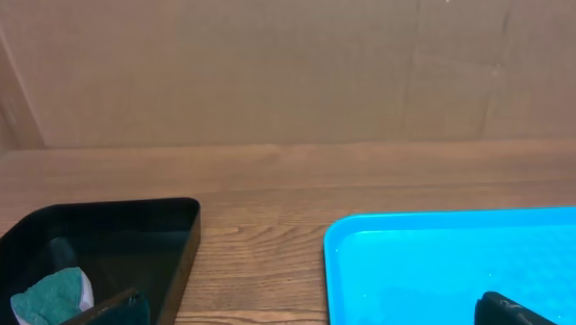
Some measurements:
1. The green sponge: nearer than 10 centimeters to the end effector's fingertips? True or false?
False.
2. Does the blue plate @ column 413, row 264 appear on the right-hand side relative to the gripper? True or false?
True.
